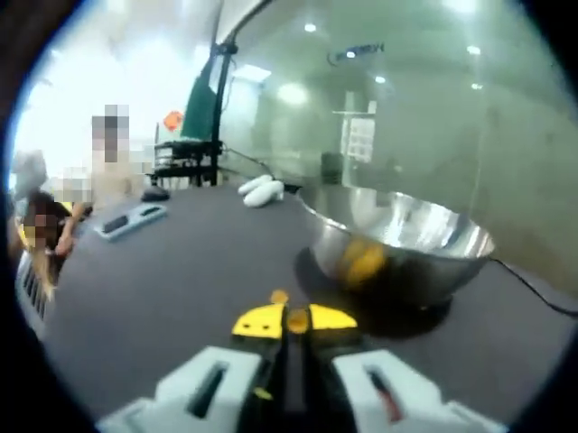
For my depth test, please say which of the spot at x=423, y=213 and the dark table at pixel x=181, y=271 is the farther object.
the spot at x=423, y=213
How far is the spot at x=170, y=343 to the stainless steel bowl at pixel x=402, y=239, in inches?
10.0 inches
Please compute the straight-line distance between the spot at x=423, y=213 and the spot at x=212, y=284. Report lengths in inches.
10.4 inches
